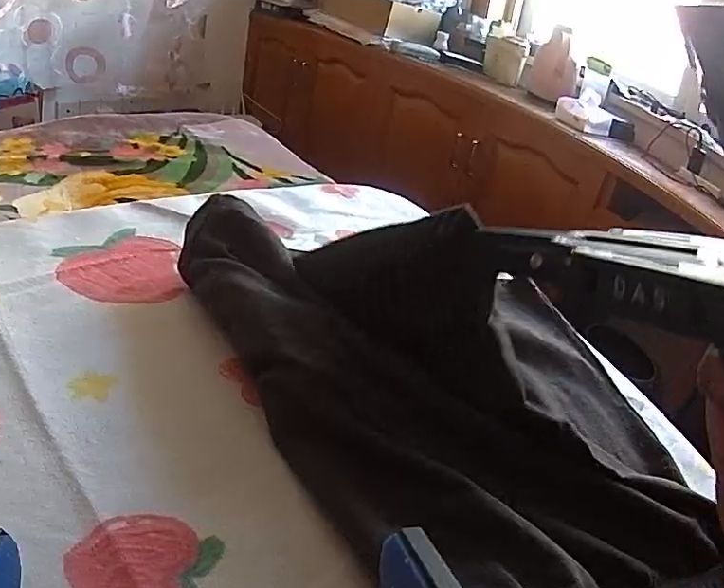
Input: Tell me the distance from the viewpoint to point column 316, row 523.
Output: About 21.3 cm from the camera.
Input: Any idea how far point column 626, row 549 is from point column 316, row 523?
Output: Estimated: 14.9 cm.
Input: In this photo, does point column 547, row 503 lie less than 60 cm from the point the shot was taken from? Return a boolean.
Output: true
